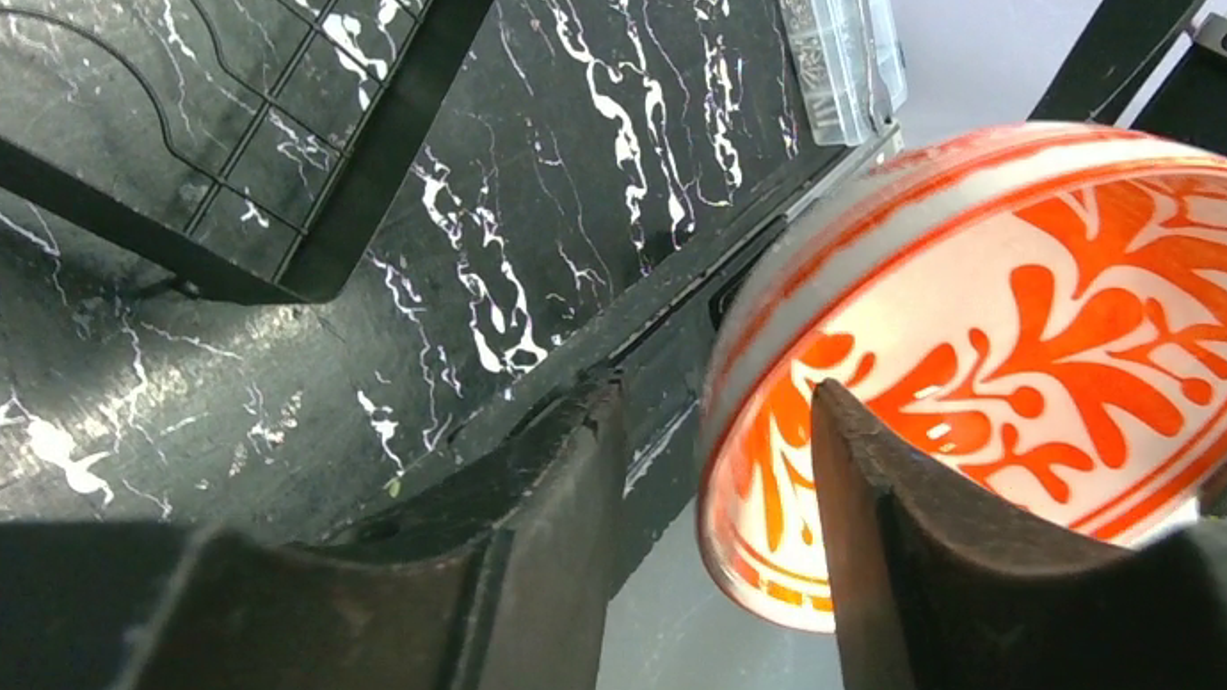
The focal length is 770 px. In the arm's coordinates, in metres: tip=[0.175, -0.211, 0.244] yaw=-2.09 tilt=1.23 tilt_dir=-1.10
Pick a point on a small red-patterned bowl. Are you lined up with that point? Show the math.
Small red-patterned bowl: pixel (1058, 283)
Spot straight below the gripper: (181, 354)
Gap right in the picture: about 0.044 m
Gap up in the picture: about 0.020 m
Picture right, in the arm's axes = (cos(yaw), sin(yaw)) = (cos(-2.09), sin(-2.09)) = (-0.496, -0.868)
Picture up, in the arm's axes = (-sin(yaw), cos(yaw)) = (0.868, -0.496)
Move = gap right * picture right + gap up * picture up = 0.044 * (-0.496, -0.868) + 0.020 * (0.868, -0.496) = (-0.004, -0.048) m
Target = tip + move = (0.175, -0.211) + (-0.004, -0.048) = (0.171, -0.259) m
Length of the move = sqrt((-0.004)^2 + (-0.048)^2) = 0.048 m
Lined up (within 0.02 m)? 0.048 >= 0.02, so no
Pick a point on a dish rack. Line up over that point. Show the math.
Dish rack: pixel (240, 2)
Spot straight below the gripper: (181, 354)
Gap right in the picture: about 0.017 m
Gap up in the picture: about 0.134 m
Picture right, in the arm's axes = (cos(yaw), sin(yaw)) = (cos(-2.09), sin(-2.09)) = (-0.496, -0.868)
Picture up, in the arm's axes = (-sin(yaw), cos(yaw)) = (0.868, -0.496)
Move = gap right * picture right + gap up * picture up = 0.017 * (-0.496, -0.868) + 0.134 * (0.868, -0.496) = (0.108, -0.081) m
Target = tip + move = (0.175, -0.211) + (0.108, -0.081) = (0.283, -0.292) m
Length of the move = sqrt(0.108^2 + (-0.081)^2) = 0.135 m
Lined up before moving (within 0.02 m)? 0.135 >= 0.02, so no
